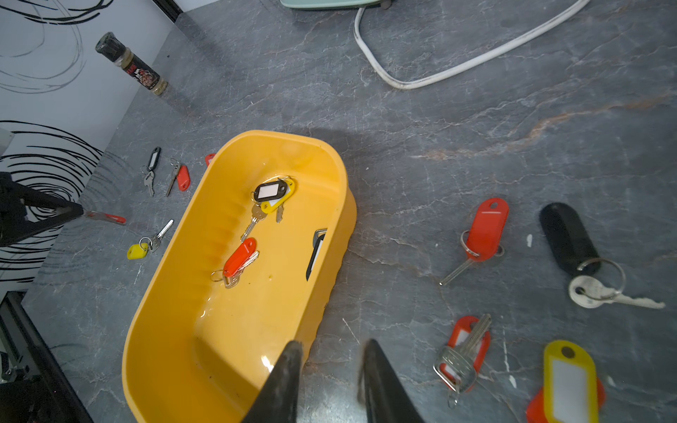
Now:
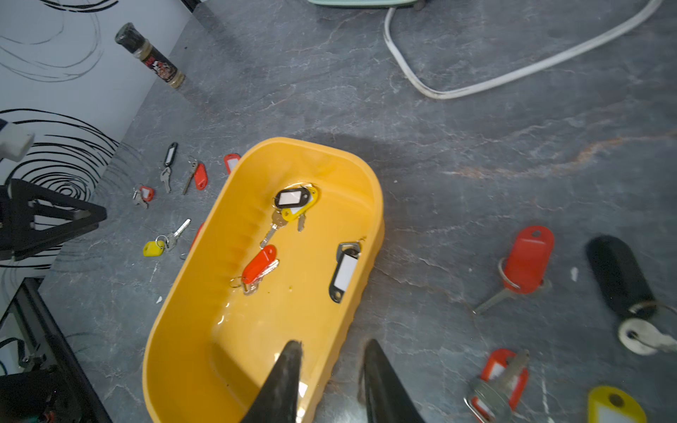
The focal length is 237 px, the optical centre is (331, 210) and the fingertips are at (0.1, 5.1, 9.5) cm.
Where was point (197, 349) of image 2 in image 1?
[179, 345]
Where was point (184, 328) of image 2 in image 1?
[165, 323]
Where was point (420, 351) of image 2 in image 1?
[392, 325]
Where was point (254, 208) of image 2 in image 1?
[233, 203]
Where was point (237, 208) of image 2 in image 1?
[215, 202]
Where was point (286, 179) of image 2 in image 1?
[265, 173]
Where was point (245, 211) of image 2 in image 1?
[225, 206]
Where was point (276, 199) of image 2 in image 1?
[255, 193]
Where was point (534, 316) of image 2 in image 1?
[495, 282]
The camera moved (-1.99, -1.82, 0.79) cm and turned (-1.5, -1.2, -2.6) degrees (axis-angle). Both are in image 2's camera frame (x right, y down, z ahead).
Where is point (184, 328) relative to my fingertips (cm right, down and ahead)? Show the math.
In image 1: (165, 323)
Lens distortion: small
Corrected for the turn = (165, 323) rotated by (1.5, 1.2, 2.6) degrees = (169, 307)
Disparity in y = 307 − 328 = -21 px
Pixels from centre = 307 − 210 = 97 px
Depth = (focal length × move down − pixels from centre × move ahead) ÷ disparity = (237 × (-1.82) − 97 × 0.79) ÷ (-21) = (-431.34 − 76.63) ÷ (-21) = -507.97 ÷ (-21) = 24.2 cm
Right of the camera ≈ -15.0 cm
Down from the camera ≈ 11.2 cm
From the fingertips = (right, down, depth) − fingertips = (-15.0, 11.2, 24.2) − (0.1, 5.1, 9.5) = (-15.1, 6.1, 14.7) cm
Would the fingertips close on that exact spot? no
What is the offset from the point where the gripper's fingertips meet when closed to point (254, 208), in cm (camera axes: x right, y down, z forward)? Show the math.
In image 1: (233, 203)
Lens distortion: small
Corrected for the turn = (233, 203) rotated by (1.5, 1.2, 2.6) degrees = (239, 193)
Disparity in x = 239 − 254 = -15 px
Pixels from centre = 239 − 331 = -92 px
Depth = (focal length × move right − pixels from centre × move ahead) ÷ disparity = (237 × (-1.99) − (-92) × 0.79) ÷ (-15) = (-471.63 − (-72.68)) ÷ (-15) = -398.95 ÷ (-15) = 26.6 cm
Right of the camera = (x − centre x) × depth ÷ focal length = (254 − 331) × 26.6 ÷ 237 = -8.6 cm
Down from the camera = (y − centre y) × depth ÷ focal length = (208 − 210) × 26.6 ÷ 237 = -0.2 cm
From the fingertips = (right, down, depth) − fingertips = (-8.6, -0.2, 26.6) − (0.1, 5.1, 9.5) = (-8.7, -5.3, 17.1) cm
Would the fingertips close on that exact spot? no
